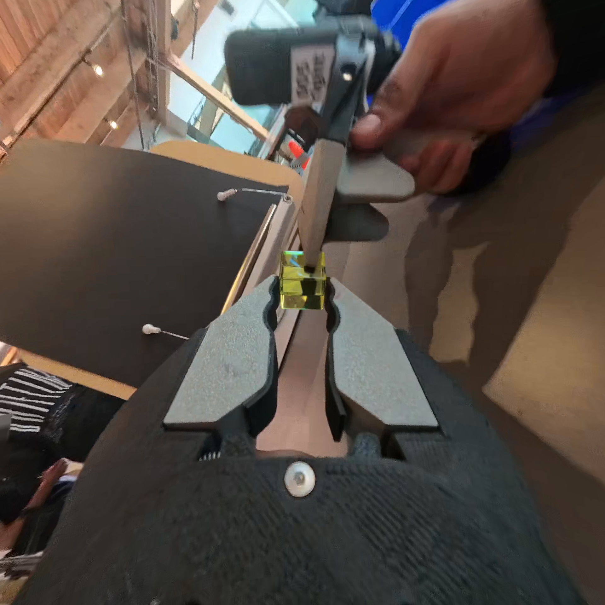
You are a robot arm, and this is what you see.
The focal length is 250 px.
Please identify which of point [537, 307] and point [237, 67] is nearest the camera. point [537, 307]
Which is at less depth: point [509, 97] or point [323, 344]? point [509, 97]
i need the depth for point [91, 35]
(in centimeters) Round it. 326
